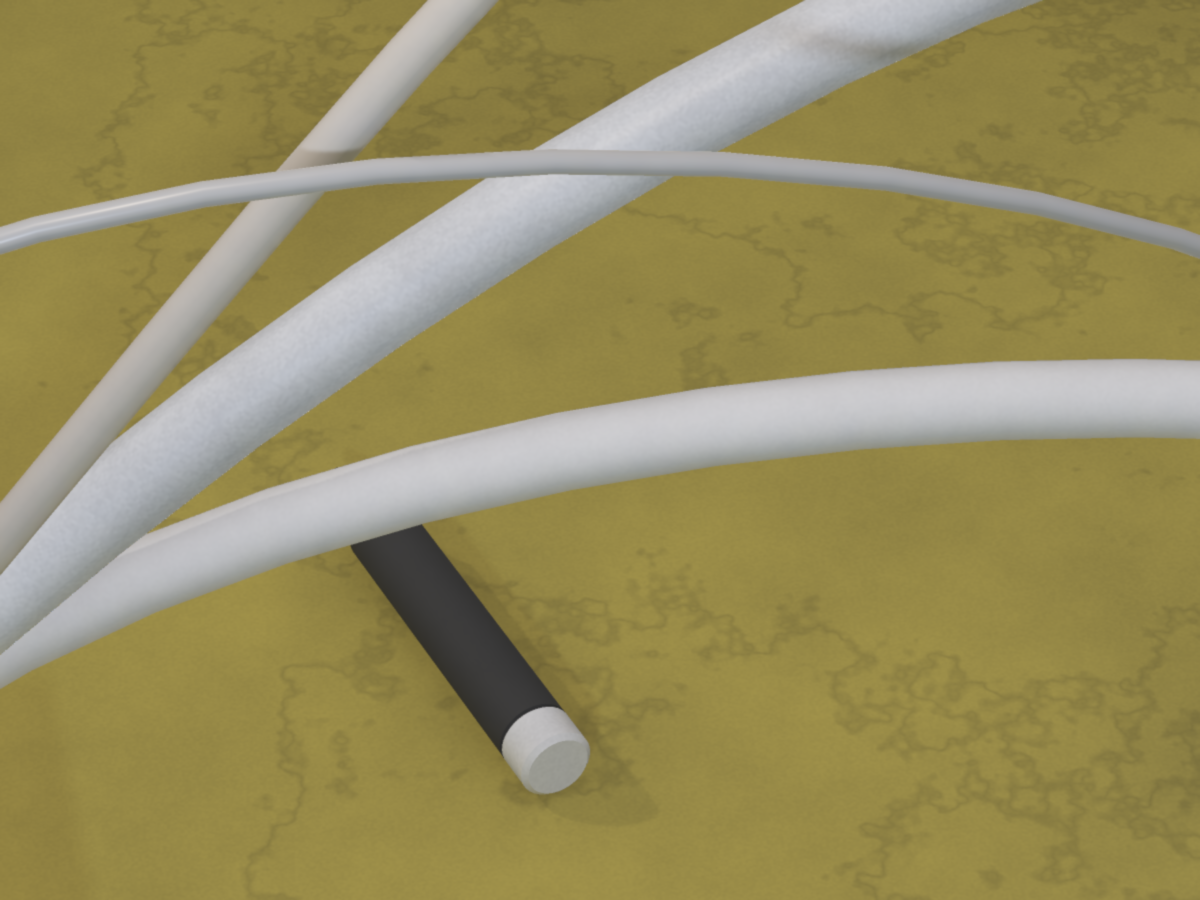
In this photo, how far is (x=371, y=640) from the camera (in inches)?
28.30

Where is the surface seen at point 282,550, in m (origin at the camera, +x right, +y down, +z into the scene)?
(-0.047, 0.015, 0.554)

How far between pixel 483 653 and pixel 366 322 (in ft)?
0.551

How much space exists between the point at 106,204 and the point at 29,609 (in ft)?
0.384

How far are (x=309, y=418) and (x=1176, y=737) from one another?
0.638ft

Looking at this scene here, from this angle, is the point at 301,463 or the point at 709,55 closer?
the point at 709,55

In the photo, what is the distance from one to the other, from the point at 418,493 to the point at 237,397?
0.102ft

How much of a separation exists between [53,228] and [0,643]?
12.2cm

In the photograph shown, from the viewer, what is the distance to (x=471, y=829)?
678 millimetres

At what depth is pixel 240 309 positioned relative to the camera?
804 mm

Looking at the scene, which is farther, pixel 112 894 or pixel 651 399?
pixel 112 894

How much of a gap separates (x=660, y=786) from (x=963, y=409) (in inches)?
6.39

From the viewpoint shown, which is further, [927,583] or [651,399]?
[927,583]

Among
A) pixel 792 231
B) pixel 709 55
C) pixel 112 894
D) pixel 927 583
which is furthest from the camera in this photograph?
pixel 792 231

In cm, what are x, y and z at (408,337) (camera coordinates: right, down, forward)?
(-2.8, -1.6, 54.1)

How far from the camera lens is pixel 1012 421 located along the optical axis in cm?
54.6

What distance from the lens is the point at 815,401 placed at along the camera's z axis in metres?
0.545

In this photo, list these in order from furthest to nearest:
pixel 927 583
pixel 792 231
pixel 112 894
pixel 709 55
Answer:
1. pixel 792 231
2. pixel 927 583
3. pixel 112 894
4. pixel 709 55

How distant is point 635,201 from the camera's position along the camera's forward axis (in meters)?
0.836

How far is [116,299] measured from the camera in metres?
0.808

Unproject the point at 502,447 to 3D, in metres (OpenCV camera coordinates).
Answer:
(-0.014, 0.000, 0.548)

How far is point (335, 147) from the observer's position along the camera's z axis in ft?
1.506

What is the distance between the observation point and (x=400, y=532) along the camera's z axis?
72.2 cm
